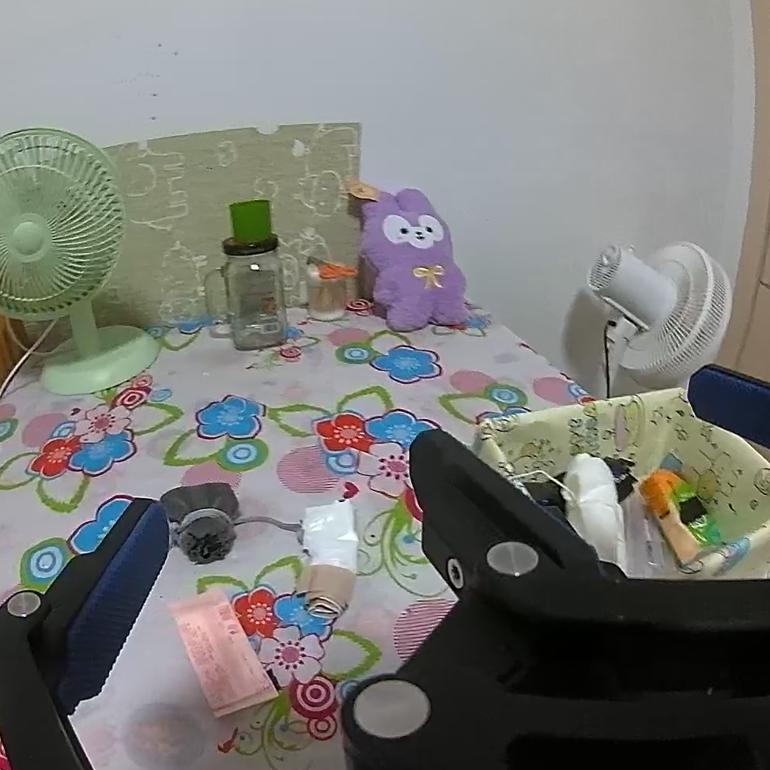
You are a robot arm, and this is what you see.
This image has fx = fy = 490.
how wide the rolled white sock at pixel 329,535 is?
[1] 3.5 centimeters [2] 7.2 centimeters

[1] 3.5 centimeters

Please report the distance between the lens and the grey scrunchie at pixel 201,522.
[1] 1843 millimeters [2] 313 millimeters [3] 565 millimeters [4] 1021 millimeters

[2] 313 millimeters

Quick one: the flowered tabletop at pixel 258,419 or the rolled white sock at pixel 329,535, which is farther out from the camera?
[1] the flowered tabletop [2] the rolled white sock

[1] the flowered tabletop

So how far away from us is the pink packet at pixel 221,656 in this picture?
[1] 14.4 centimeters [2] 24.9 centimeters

[2] 24.9 centimeters

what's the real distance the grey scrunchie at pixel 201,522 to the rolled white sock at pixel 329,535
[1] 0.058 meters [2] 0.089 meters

[2] 0.089 meters

